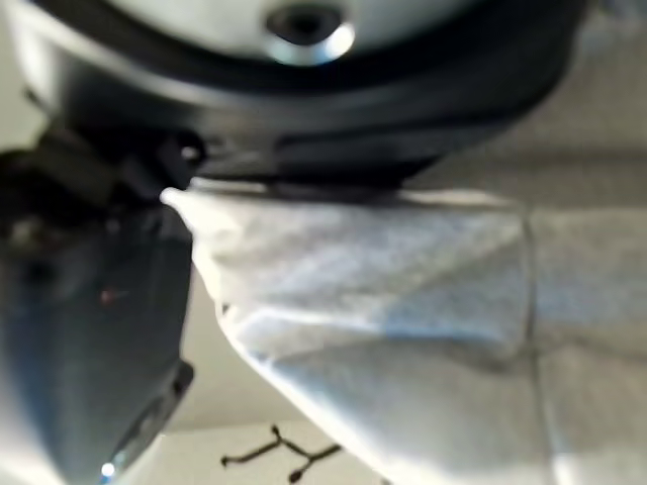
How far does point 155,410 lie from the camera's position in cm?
8.2

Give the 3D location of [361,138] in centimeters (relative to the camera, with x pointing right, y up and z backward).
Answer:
(0.8, 2.4, -6.4)

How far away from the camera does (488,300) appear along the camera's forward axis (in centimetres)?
7.8

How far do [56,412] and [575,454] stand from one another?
0.11 metres

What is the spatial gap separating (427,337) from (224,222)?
0.220 ft

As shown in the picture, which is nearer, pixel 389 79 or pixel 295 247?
pixel 389 79

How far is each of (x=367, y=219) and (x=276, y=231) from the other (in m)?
0.03

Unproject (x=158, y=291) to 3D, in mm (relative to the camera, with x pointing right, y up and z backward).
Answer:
(-38, -9, -71)

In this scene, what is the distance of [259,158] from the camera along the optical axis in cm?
7.2

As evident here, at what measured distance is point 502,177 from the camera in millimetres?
79

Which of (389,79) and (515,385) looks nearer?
(389,79)

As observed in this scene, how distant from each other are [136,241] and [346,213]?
5.0 cm

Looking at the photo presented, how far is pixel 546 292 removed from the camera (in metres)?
0.08

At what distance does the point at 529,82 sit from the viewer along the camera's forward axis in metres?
0.06

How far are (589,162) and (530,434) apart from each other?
0.230 feet

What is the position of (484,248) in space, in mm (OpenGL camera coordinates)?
(42, 1, -78)

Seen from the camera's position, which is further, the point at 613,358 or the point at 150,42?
the point at 613,358

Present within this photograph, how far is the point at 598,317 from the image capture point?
0.07m

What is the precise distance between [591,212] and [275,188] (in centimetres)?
8.1

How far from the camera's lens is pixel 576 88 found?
0.07m

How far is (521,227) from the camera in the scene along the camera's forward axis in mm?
76
